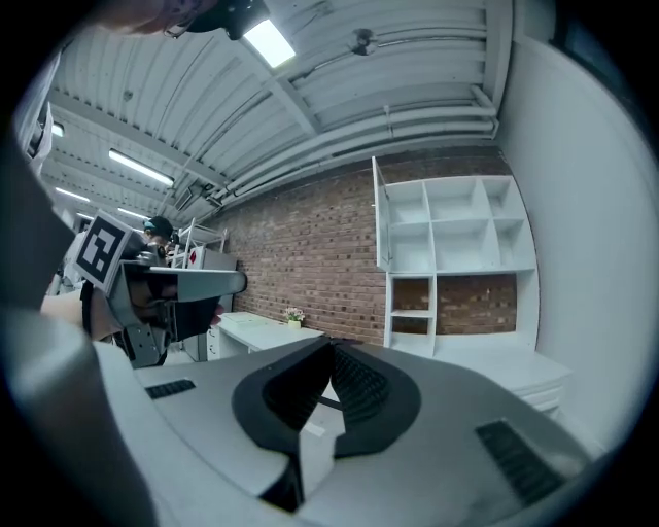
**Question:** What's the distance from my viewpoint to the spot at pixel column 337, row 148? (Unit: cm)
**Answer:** roughly 138 cm

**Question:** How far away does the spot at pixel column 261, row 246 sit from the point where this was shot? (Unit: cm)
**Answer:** roughly 201 cm

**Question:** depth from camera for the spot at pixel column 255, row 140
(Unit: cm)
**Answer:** roughly 162 cm

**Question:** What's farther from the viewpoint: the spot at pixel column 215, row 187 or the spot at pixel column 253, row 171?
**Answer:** the spot at pixel column 215, row 187

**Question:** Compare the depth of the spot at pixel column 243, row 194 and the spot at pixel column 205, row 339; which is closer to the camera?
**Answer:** the spot at pixel column 205, row 339

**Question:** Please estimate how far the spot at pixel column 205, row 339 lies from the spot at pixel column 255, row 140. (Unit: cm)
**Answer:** roughly 271 cm

